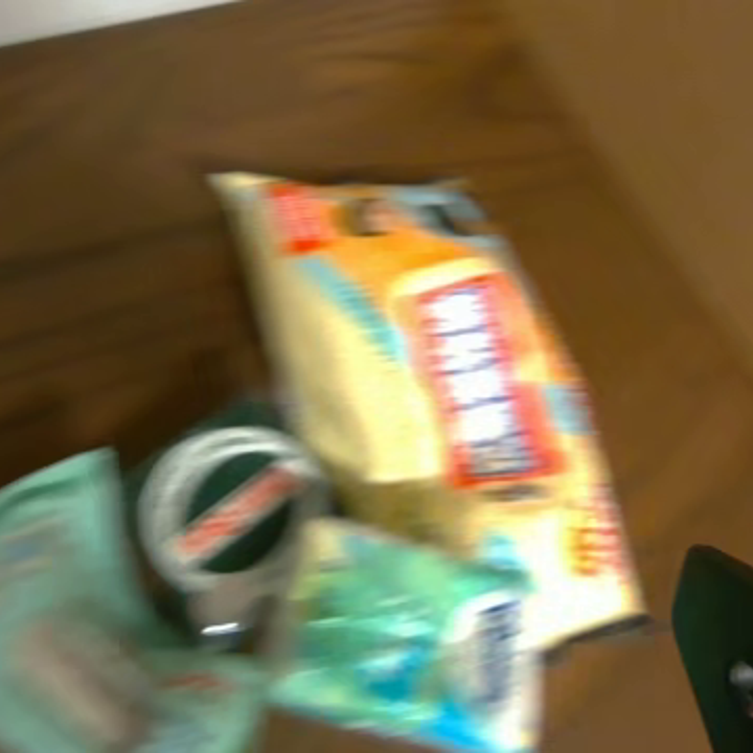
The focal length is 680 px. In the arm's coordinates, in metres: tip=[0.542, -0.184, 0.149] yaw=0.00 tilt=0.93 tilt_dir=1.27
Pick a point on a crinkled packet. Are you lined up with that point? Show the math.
Crinkled packet: pixel (429, 375)
Spot straight below the gripper: (163, 657)
Offset right in the picture ≈ 0.085 m
Offset up in the picture ≈ 0.097 m
Picture right, in the arm's axes = (cos(yaw), sin(yaw)) = (cos(0.00), sin(0.00)) = (1.000, 0.000)
Picture up, in the arm's axes = (-sin(yaw), cos(yaw)) = (0.000, 1.000)
Move = offset right · picture right + offset up · picture up = 0.085 · (1.000, 0.000) + 0.097 · (0.000, 1.000) = (0.085, 0.097) m
Goal = tip + move = (0.542, -0.184) + (0.085, 0.097) = (0.627, -0.087) m
Distance to move = √(0.085² + 0.097²) = 0.129 m
Lined up (within 0.02 m)? 0.129 ≥ 0.02, so no
